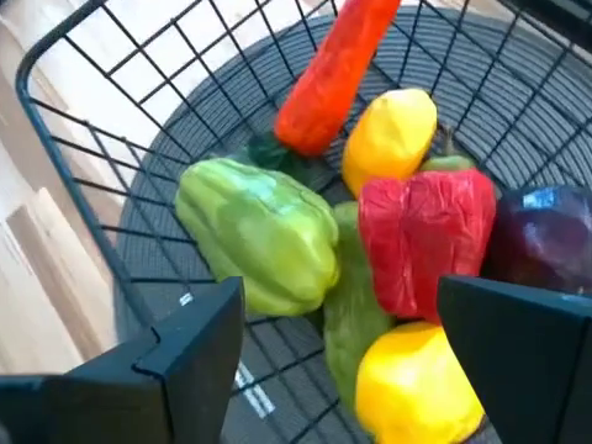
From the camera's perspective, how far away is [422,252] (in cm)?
18.2

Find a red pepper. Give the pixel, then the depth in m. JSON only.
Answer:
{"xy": [422, 241], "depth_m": 0.181}

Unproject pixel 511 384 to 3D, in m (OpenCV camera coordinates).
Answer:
(0.041, 0.031, 0.075)

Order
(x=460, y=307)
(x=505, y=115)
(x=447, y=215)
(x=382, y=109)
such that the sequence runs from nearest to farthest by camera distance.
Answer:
(x=460, y=307) < (x=447, y=215) < (x=382, y=109) < (x=505, y=115)

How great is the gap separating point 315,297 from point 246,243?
0.04 m

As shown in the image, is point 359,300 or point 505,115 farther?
point 505,115

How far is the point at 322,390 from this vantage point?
24.7 centimetres

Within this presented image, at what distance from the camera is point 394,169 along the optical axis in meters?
0.23

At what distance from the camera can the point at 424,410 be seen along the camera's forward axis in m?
0.16

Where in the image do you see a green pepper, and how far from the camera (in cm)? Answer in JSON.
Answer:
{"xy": [259, 234], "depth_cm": 18.9}

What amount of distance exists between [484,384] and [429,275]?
0.10m

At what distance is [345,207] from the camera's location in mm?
235

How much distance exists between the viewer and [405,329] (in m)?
0.19

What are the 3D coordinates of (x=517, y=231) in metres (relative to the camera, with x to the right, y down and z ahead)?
(0.110, 0.005, 0.195)

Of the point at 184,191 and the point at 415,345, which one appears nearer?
the point at 415,345

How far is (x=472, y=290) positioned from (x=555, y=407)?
1.10 inches

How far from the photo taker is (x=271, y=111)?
30.8cm

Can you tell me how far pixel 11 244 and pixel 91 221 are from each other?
22.4 cm

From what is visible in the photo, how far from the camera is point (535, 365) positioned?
0.223 ft

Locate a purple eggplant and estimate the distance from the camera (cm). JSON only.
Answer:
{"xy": [554, 236], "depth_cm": 18.6}

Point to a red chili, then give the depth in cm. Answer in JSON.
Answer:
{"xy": [336, 68], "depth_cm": 23.5}
